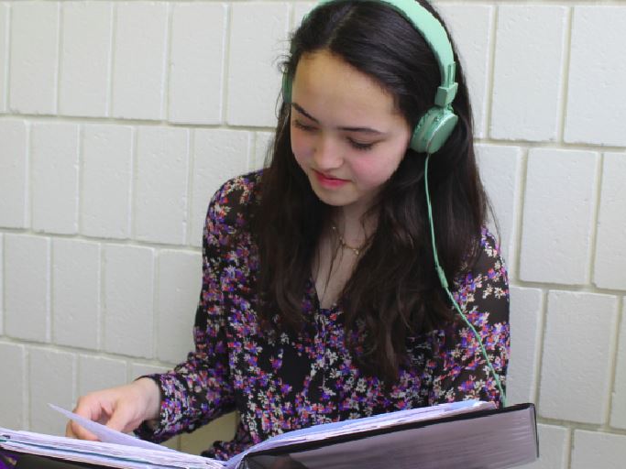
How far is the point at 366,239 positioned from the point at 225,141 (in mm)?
368

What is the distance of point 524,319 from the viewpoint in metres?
1.13

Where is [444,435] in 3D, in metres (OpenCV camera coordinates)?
(0.11, 0.18, 0.59)

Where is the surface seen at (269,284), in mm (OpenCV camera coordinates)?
(-67, 76, 1008)

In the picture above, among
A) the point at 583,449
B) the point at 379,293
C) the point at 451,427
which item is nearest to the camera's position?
the point at 451,427

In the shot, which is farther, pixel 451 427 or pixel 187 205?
pixel 187 205

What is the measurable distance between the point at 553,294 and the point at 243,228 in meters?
0.52

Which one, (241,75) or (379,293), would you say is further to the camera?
(241,75)

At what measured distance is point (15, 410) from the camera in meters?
1.44

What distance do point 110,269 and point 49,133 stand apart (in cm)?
30

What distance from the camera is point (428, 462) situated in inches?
23.5

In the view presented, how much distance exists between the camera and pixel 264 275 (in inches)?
39.7

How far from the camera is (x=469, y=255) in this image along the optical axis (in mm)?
948

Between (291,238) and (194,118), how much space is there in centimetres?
37

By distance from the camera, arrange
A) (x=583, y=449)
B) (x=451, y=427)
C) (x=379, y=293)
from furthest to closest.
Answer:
(x=583, y=449), (x=379, y=293), (x=451, y=427)

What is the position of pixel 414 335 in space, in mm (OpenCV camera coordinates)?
(147, 147, 967)

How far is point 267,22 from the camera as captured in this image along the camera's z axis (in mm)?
1175

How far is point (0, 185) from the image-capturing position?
137cm

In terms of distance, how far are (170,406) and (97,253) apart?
18.6 inches

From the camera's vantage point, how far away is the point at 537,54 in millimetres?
1059

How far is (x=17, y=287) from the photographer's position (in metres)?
1.40

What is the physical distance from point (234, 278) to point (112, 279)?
40cm
